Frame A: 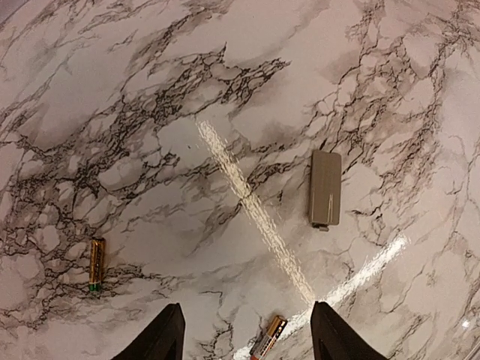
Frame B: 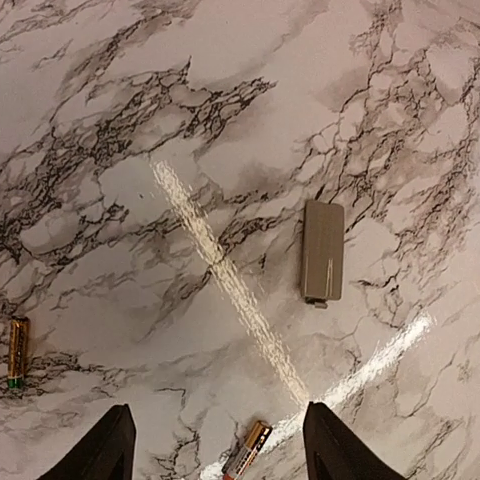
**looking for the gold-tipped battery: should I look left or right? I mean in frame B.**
left

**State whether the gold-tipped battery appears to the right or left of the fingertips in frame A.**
left

